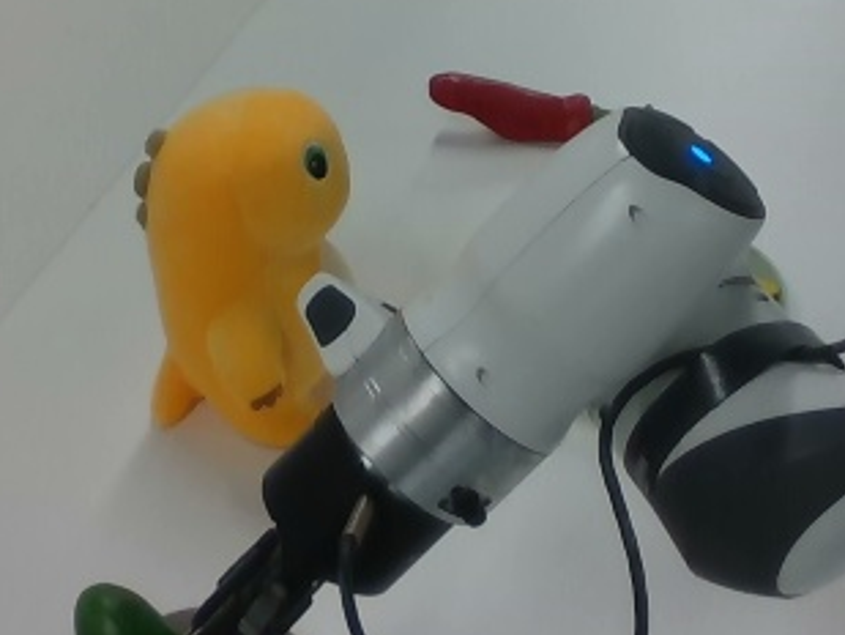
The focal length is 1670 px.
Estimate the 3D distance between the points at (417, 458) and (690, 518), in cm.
11.6
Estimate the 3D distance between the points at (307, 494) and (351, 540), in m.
0.03
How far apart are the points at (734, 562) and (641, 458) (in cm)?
5.9
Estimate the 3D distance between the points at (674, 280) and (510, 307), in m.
0.06
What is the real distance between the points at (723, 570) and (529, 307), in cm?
14.0
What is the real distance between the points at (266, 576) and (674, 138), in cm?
24.4
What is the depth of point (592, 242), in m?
0.63
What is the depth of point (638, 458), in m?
0.71
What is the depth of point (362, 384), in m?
0.68
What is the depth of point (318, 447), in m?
0.69
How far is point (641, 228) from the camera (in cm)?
62.9
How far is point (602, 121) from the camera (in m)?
0.66
